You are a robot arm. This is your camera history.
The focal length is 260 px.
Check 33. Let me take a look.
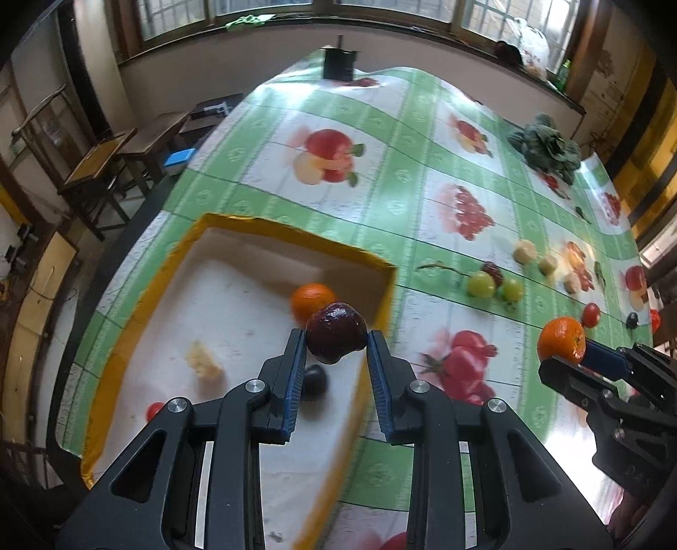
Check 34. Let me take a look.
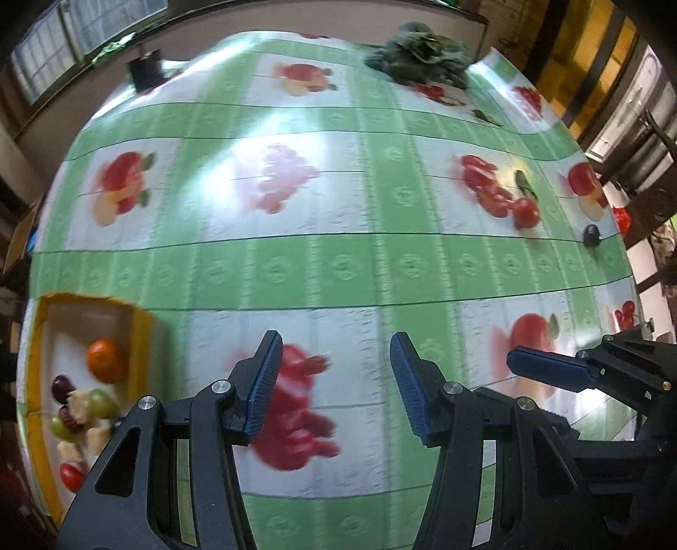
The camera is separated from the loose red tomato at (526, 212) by 20.0 centimetres.
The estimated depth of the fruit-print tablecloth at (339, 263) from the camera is 19.5 centimetres.
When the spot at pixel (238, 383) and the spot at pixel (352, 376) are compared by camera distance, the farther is the spot at pixel (352, 376).
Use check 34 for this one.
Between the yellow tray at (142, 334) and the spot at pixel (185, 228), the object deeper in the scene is the spot at pixel (185, 228).
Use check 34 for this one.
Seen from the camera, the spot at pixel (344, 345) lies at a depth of 17.2 centimetres.
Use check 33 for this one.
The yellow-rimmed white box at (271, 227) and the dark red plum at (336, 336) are 12.6 centimetres apart.
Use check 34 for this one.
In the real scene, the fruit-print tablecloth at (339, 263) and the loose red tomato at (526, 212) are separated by 19.1 centimetres, point to point.
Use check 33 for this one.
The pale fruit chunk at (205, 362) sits 16.5 centimetres from the camera.
